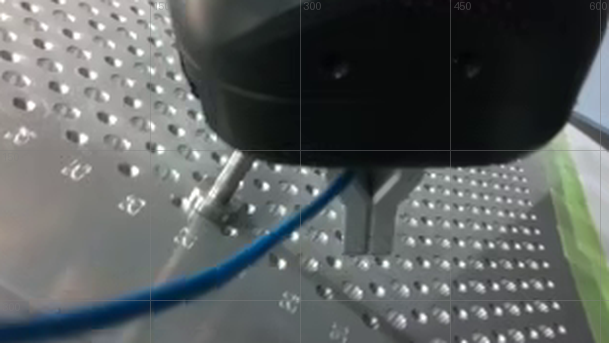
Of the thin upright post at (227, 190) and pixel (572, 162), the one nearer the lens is the thin upright post at (227, 190).
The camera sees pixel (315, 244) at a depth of 9 inches.
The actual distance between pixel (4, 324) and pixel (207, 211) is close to 3 inches.
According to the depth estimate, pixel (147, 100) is 10 inches from the camera.
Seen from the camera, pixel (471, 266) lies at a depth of 11 inches.
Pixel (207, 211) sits 8 inches from the camera.
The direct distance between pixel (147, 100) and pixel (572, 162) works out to 18 inches.
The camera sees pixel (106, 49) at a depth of 10 inches.
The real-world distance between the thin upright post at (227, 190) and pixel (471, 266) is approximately 5 inches.
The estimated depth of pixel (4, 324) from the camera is 5 inches.
